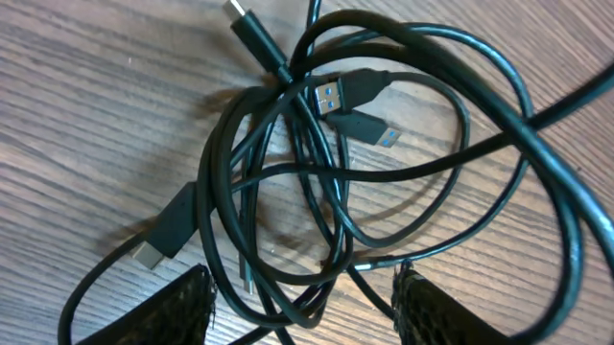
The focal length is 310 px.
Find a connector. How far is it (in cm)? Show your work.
Location: (363, 127)
Edge pixels: (358, 139), (367, 114)
Apparent span = √((367 - 358)² + (139 - 114)²) = 27 px
Actual span ≈ 1.4 cm
Depth = focal length × actual span / apparent span = 310 × 1.4 / 27 = 16.1 cm
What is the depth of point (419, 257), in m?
0.20
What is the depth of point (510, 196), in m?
0.21
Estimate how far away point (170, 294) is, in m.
0.07
